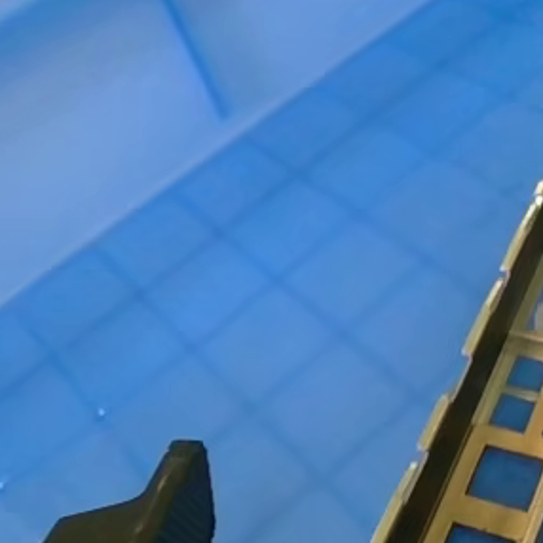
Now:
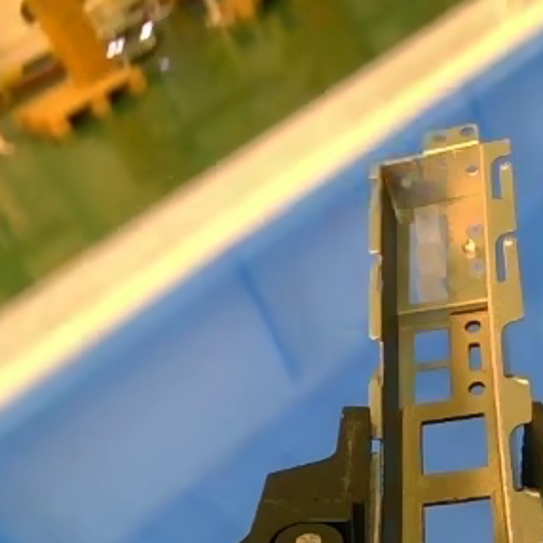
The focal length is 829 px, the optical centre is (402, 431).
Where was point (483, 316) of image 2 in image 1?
moved
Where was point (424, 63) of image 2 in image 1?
out of view
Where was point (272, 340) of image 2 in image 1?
[191, 63]
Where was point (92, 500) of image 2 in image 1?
out of view
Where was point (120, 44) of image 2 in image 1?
out of view
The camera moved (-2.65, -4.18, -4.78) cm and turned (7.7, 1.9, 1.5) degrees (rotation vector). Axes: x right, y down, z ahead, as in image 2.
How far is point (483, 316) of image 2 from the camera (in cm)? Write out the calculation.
Match in image 1: it moved, so can't triangulate
Depth ≈ 17.9 cm
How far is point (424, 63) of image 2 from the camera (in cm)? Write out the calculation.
Match in image 1: out of view, so can't triangulate
Depth ≈ 43.3 cm
